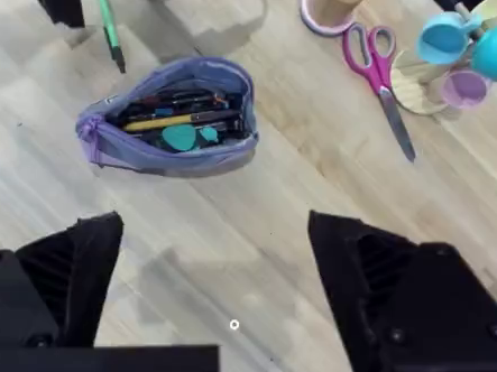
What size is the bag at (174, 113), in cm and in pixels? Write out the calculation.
Actual size ~ 19.9 cm
Opposite edges: (82, 113), (252, 113)
Apparent size = 252 - 82 = 170 px
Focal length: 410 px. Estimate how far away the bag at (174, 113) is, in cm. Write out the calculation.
Distance = focal length * actual size / apparent size = 410 * 19.9 / 170 = 48.0 cm
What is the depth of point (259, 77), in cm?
56.1
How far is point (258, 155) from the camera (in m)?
0.551
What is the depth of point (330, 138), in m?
0.566
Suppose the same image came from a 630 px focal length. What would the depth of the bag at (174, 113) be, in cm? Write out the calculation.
Distance = focal length * actual size / apparent size = 630 * 19.9 / 170 = 73.7 cm
